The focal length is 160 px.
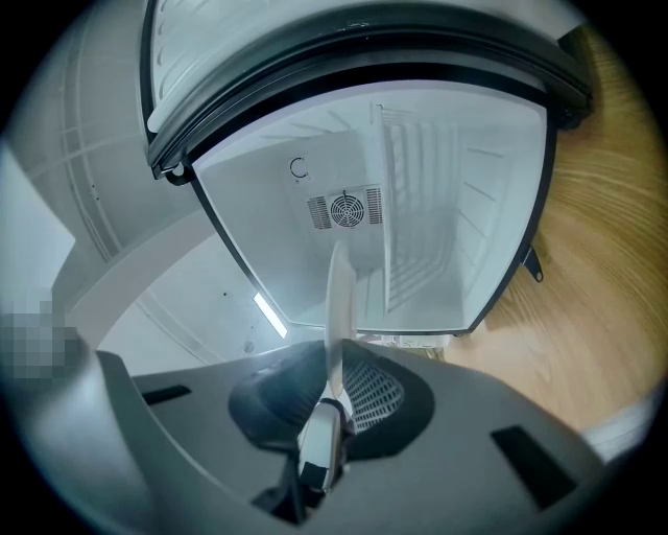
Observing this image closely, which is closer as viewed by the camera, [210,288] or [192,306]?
[192,306]

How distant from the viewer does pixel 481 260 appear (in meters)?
0.217

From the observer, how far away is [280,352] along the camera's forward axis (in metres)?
0.083

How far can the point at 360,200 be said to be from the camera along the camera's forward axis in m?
0.343

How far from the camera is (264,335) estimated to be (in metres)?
3.145

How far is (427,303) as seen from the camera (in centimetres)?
32.1

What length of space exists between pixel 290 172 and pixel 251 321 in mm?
3282

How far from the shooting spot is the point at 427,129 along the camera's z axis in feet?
0.720

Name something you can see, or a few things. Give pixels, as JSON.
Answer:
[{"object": "plate", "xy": [340, 304]}]

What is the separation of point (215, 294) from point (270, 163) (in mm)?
2769

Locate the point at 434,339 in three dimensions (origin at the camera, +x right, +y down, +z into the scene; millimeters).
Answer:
(330, 243, 440)

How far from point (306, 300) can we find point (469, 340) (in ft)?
1.718

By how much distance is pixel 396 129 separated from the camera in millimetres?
234

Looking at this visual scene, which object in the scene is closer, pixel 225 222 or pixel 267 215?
pixel 225 222

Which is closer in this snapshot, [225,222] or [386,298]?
[225,222]

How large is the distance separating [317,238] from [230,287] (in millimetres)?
2812

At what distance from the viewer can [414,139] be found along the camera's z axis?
239 mm

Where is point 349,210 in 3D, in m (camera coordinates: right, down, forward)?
(0.035, -0.128, 0.358)
